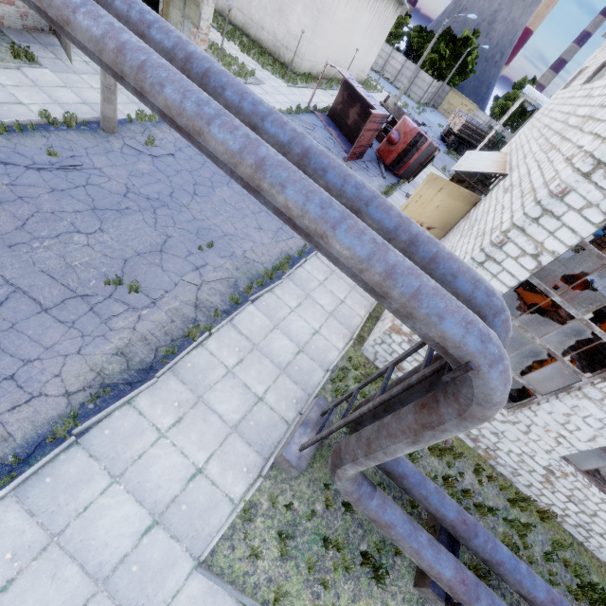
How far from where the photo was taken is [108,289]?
24.2 ft

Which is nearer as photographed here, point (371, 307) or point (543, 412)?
point (543, 412)

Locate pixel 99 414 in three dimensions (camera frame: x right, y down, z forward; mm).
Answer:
(-3807, 2086, 5680)

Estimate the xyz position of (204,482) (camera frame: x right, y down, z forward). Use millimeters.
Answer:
(-1907, 3491, 5895)

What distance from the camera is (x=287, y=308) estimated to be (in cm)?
962

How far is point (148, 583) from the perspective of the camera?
4.77m

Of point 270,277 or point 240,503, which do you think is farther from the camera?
point 270,277

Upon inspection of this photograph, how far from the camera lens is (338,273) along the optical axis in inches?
471

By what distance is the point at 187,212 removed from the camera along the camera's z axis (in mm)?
10219

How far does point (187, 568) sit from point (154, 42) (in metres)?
8.24

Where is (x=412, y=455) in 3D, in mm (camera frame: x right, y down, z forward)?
(2952, 4128, 8180)

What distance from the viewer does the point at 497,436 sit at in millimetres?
8852

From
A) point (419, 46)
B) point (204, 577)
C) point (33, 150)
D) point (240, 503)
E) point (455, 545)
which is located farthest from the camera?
point (419, 46)

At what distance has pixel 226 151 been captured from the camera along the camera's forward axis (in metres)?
3.44

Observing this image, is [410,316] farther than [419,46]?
No

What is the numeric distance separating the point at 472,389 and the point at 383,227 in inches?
87.4

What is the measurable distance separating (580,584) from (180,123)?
45.6 feet

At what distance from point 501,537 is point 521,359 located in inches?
227

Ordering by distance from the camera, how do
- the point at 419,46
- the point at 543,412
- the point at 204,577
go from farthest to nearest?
the point at 419,46
the point at 543,412
the point at 204,577

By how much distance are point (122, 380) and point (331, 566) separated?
5.63m

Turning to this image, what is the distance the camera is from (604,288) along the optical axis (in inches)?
1188

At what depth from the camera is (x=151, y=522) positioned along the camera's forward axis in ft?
17.1

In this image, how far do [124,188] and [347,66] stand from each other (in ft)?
109
